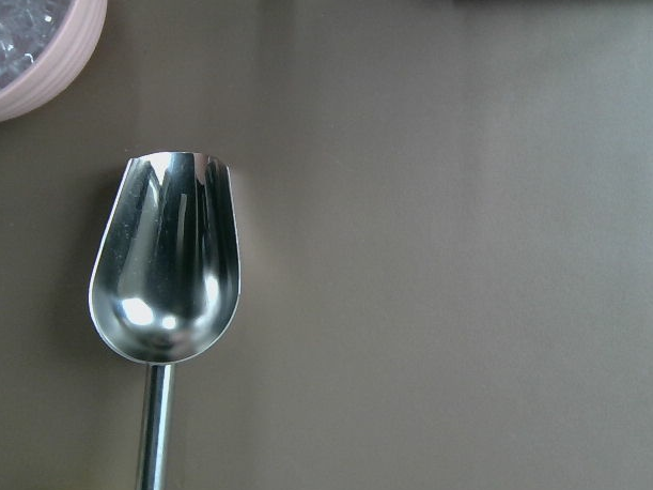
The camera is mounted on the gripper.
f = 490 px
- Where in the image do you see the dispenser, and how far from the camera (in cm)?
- not in view
- Are the camera and the spot at [610, 460] less than 47 cm apart?
- yes
- Where in the image do you see a steel scoop, and how far from the camera (in cm)?
- [167, 260], 34 cm
- Check: the spot at [424, 54] nearer than 60 cm to camera?
- yes
